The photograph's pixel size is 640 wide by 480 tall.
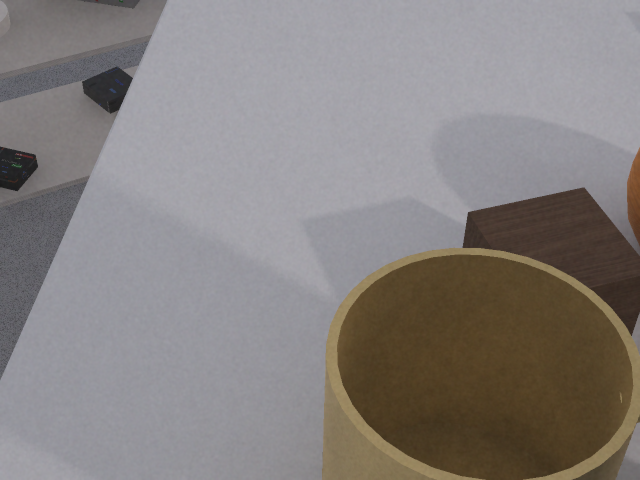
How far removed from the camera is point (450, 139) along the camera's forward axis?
485 mm

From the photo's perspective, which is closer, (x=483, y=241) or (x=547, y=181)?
(x=483, y=241)

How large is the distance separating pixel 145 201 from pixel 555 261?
0.186 m

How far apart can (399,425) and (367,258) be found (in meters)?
0.091

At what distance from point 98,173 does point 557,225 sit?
8.28 inches

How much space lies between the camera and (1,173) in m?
1.668

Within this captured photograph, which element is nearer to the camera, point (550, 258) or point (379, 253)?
point (550, 258)

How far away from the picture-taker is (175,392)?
37.0 centimetres

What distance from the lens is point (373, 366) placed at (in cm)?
32.1

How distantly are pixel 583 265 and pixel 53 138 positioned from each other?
1.550 meters

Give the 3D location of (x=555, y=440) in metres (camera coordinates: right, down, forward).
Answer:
(0.077, 0.065, 0.331)

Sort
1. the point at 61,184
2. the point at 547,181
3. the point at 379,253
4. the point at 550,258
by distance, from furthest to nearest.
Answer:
the point at 61,184 → the point at 547,181 → the point at 379,253 → the point at 550,258

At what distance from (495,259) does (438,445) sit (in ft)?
0.269

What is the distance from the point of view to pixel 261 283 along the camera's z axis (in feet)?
1.351

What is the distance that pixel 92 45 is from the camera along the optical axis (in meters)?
1.576

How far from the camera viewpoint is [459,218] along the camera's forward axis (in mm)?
443

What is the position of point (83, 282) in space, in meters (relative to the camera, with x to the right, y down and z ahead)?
(-0.096, 0.017, 0.411)

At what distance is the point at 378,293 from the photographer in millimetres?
298

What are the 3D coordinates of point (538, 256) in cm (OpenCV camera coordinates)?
(7.7, 0.6, 35.6)

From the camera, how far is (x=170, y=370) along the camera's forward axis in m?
0.378

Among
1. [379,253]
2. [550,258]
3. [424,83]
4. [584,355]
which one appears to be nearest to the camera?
[584,355]

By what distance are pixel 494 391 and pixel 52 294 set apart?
0.180 meters
